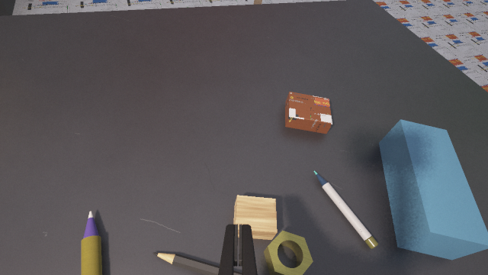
alignment offset from the tool axis to the pencil near [191, 263]:
left: 4.4 cm; down: 9.6 cm
alignment offset from the tool axis to the nut:
right: 5.5 cm; down: 9.9 cm
the pen near [348, 212] horizontal side vs hand:
right
camera range to the block near [256, 215]:
26.1 cm
forward gripper travel left to the pencil near [191, 263]:
4.7 cm
end effector lateral offset to the block near [256, 215]:
right: 1.6 cm
the box near [308, 112] fingertip range:
24.3 cm
the block near [430, 193] left/right from fingers:
right: 19.8 cm
